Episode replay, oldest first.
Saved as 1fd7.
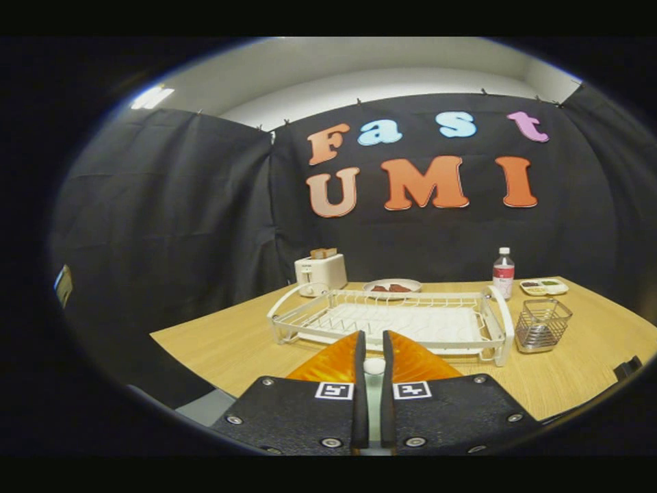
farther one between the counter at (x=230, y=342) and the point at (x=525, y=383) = The counter at (x=230, y=342).
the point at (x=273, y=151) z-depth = 1259 millimetres.
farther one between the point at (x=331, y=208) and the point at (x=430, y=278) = The point at (x=331, y=208).
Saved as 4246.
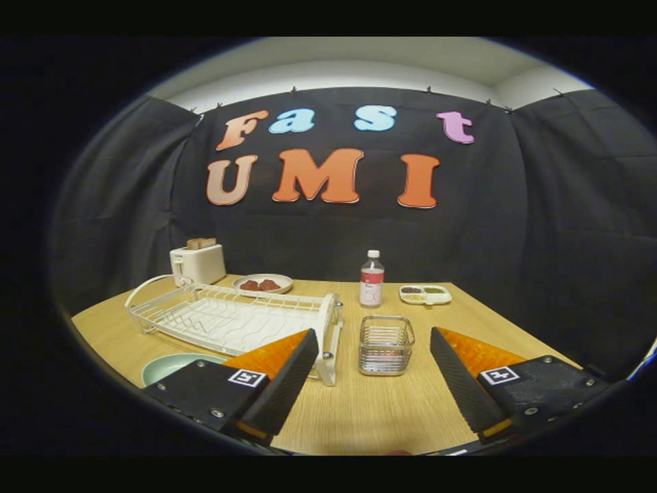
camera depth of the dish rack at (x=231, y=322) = 447 millimetres.
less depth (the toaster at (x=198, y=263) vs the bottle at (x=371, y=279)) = The bottle.
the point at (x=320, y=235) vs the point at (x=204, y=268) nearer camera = The point at (x=204, y=268).
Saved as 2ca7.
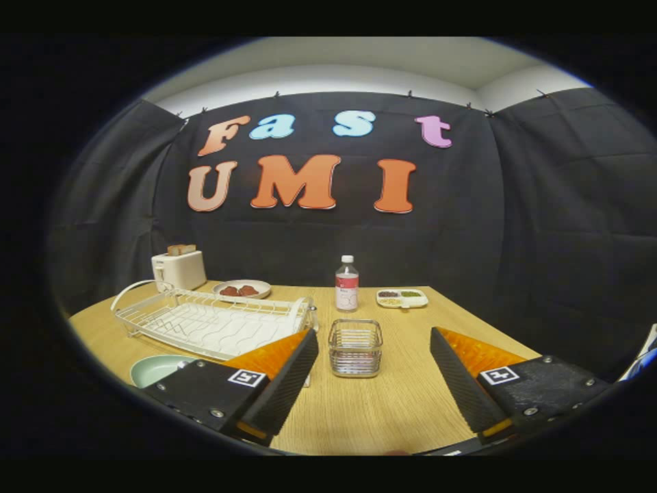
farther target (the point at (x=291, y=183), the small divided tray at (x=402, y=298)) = The point at (x=291, y=183).
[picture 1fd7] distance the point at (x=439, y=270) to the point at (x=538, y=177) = 645 millimetres.
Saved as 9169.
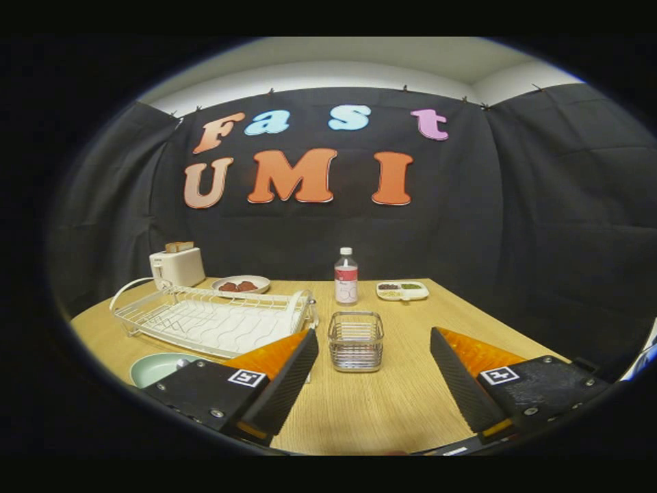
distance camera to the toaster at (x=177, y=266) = 626 millimetres.
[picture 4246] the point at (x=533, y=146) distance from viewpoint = 577 millimetres.
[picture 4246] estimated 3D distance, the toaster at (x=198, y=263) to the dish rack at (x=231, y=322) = 328 millimetres.
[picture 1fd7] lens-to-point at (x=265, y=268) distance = 1188 millimetres.
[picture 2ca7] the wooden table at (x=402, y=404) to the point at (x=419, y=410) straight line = 26 millimetres.
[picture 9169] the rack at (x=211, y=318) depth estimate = 456 millimetres.
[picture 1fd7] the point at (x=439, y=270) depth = 814 millimetres.
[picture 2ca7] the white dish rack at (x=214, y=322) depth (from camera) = 461 millimetres.
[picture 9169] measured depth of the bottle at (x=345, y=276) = 567 millimetres.
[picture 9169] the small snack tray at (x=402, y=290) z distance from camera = 642 millimetres.
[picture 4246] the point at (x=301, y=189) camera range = 854 millimetres.
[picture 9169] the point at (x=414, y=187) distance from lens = 806 millimetres.
